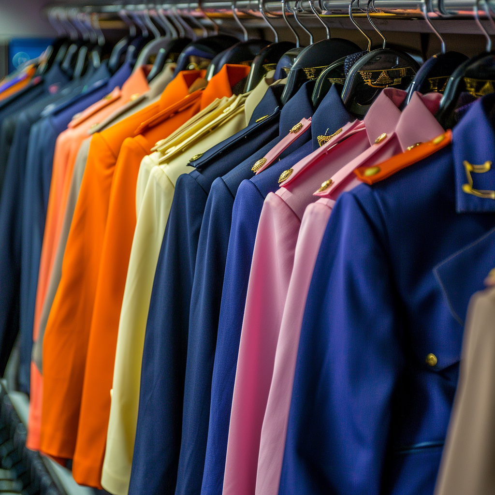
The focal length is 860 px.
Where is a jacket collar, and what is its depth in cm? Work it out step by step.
Pixel: (328, 117)
Edge pixels: (313, 149), (339, 94)
Size in the image = √((339 - 313)² + (149 - 94)²) = 61 px
Actual size ≈ 9.4 cm
Distance = focal length × actual size / size in the image = 860 × 9.4 / 61 = 132.5 cm
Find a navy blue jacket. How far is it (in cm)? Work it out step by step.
Pixel: (41, 201)
Edge pixels: (21, 389), (105, 69)
Size in the image = √((105 - 21)² + (389 - 69)²) = 331 px
Actual size ≈ 75.7 cm
Distance = focal length × actual size / size in the image = 860 × 75.7 / 331 = 196.7 cm
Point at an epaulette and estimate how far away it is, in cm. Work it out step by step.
Pixel: (402, 160)
Edge pixels: (359, 180), (451, 137)
Size in the image = √((451 - 359)² + (180 - 137)²) = 102 px
Actual size ≈ 13.5 cm
Distance = focal length × actual size / size in the image = 860 × 13.5 / 102 = 113.8 cm
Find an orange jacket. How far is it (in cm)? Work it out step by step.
Pixel: (87, 267)
Edge pixels: (40, 445), (182, 74)
Size in the image = √((182 - 40)² + (445 - 74)²) = 397 px
Actual size ≈ 79.6 cm
Distance = focal length × actual size / size in the image = 860 × 79.6 / 397 = 172.4 cm
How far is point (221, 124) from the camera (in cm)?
152.9
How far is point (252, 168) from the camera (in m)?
1.372
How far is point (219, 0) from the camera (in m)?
1.835
